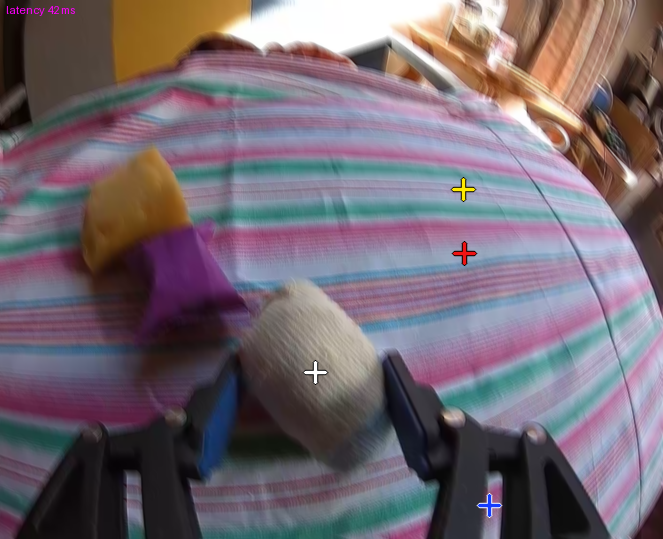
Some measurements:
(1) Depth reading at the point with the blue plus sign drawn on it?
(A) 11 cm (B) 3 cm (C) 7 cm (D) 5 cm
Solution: (A) 11 cm
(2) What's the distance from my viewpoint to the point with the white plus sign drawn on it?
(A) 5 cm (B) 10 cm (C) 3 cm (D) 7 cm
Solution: (B) 10 cm
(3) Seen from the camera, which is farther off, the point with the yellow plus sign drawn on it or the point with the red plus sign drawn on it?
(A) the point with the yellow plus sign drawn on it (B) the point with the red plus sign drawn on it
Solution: (A) the point with the yellow plus sign drawn on it
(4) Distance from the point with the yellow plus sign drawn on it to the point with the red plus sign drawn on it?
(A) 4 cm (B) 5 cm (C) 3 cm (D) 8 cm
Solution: (D) 8 cm
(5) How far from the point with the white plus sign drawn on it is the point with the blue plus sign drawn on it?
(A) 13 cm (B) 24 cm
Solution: (A) 13 cm
